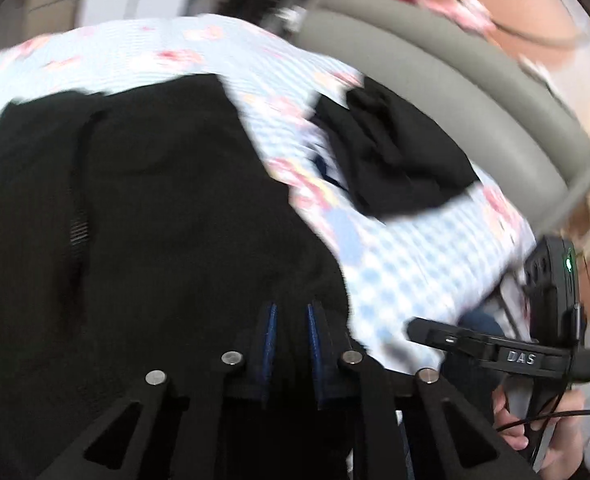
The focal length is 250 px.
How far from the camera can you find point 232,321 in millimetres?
168

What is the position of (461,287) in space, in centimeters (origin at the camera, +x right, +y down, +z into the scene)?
(22.4, 6.2, 28.1)

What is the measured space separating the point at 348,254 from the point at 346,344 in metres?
0.175

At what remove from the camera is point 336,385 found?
6.7 centimetres

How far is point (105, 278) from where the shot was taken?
0.156 meters

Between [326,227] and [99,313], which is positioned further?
[326,227]

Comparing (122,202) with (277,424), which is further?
(122,202)

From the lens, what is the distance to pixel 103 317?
5.49 inches

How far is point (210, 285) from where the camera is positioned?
179 mm

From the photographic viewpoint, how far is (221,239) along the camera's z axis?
204 millimetres

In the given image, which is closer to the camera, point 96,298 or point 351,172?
point 96,298

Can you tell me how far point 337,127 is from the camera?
34.3cm

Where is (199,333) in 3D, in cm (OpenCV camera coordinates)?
(-6.6, 6.4, 15.7)

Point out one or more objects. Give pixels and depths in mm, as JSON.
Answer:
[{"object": "unfolded black fleece jacket", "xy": [153, 219], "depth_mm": 193}]

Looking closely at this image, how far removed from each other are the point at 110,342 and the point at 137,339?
0.022 metres

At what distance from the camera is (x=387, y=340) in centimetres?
21.0

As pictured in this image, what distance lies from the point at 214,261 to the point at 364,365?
0.490ft

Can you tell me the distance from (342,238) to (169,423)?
237mm
